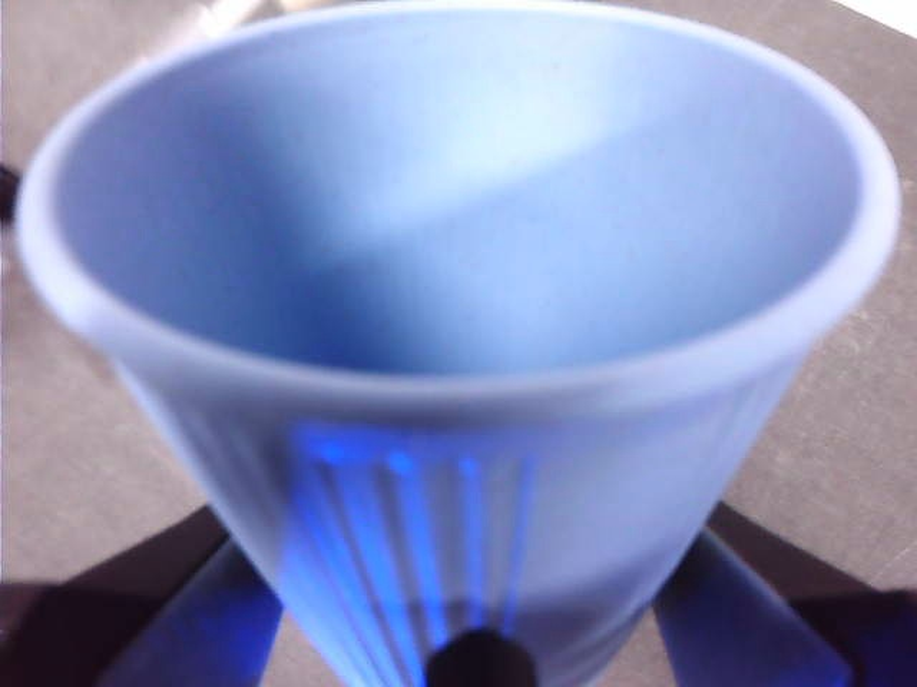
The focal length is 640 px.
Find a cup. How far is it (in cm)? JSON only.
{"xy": [463, 285], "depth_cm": 12.0}
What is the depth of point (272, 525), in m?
0.06
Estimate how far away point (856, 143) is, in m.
0.07
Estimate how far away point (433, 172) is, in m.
0.11
